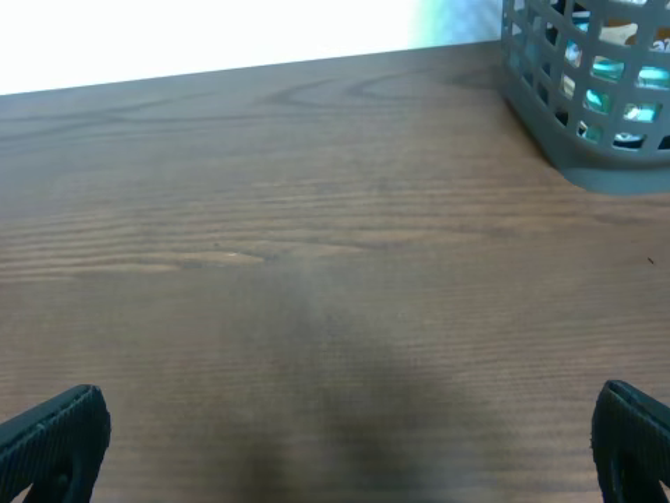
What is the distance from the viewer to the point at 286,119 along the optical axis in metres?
0.466

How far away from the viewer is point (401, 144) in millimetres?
416

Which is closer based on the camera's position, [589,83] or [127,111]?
[589,83]

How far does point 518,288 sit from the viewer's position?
288 millimetres

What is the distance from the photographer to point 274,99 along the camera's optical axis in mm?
500

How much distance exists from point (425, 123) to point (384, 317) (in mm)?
236

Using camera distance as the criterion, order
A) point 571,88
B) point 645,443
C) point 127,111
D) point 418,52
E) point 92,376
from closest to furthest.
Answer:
point 645,443, point 92,376, point 571,88, point 127,111, point 418,52

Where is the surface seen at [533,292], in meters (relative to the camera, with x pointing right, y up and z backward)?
(0.123, -0.026, -0.285)

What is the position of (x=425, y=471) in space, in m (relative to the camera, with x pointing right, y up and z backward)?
(0.042, -0.103, -0.213)

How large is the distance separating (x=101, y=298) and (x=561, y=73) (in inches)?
14.09

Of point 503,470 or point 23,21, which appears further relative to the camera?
point 23,21

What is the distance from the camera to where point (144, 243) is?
34.3 cm

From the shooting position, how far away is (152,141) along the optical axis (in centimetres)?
45.3

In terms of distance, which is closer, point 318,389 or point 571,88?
point 318,389

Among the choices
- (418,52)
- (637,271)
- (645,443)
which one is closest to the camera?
(645,443)

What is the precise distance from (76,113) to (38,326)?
1.061 ft

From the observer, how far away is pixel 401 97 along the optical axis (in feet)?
1.578

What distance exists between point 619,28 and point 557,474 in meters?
0.250

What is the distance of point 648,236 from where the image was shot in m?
0.313

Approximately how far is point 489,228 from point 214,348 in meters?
0.207

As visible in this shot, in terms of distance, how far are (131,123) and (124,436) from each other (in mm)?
361

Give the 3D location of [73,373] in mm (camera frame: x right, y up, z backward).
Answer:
(-156, -73, -264)

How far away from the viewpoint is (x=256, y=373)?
0.256 meters
